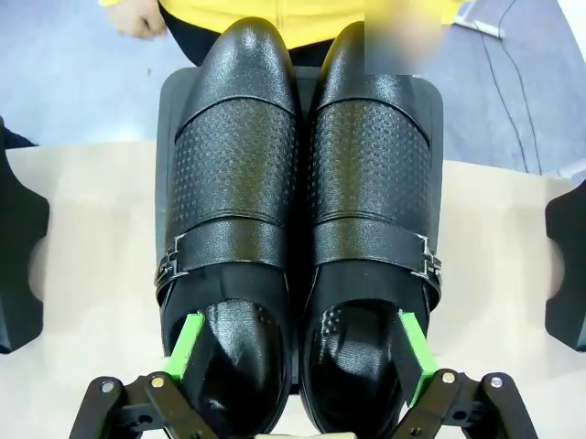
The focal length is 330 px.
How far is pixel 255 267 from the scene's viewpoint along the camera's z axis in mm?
143

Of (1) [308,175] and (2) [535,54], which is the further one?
(2) [535,54]

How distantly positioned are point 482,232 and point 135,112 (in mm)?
1413

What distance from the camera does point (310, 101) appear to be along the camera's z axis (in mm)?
211

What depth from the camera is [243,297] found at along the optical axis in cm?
13.5

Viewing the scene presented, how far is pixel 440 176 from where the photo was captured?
228 mm

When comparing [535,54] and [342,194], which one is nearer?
[342,194]

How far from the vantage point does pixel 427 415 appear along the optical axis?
76 mm

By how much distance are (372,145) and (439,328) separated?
0.235 m

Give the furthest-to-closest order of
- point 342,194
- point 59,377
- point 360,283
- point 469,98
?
point 469,98, point 59,377, point 342,194, point 360,283

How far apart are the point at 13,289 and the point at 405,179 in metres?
0.381

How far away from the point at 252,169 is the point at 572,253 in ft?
1.176

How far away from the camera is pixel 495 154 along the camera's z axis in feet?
3.967

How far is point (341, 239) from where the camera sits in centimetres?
15.2

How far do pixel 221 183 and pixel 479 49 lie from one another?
5.519 feet

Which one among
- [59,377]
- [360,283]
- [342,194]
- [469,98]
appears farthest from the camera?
[469,98]

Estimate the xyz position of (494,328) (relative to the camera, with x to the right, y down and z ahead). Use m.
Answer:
(0.223, 0.114, 0.310)

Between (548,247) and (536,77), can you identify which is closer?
(548,247)

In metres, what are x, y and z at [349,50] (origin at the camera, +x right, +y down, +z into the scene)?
(0.035, -0.109, 0.186)

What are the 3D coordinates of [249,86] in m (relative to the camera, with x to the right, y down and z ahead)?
(-0.025, -0.078, 0.173)

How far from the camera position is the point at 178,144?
178mm

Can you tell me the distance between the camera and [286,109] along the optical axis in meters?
0.178

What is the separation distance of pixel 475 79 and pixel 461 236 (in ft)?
4.363
